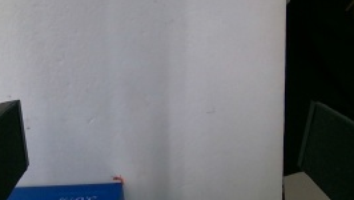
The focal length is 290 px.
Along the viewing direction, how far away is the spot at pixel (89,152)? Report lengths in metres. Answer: 0.249
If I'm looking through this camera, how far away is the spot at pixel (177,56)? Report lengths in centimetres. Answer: 23.8
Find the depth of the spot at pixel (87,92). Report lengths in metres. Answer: 0.237
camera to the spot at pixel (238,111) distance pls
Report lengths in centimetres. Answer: 25.3
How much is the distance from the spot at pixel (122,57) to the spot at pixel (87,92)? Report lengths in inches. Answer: 1.7
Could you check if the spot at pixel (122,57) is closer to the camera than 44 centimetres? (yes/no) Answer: Yes
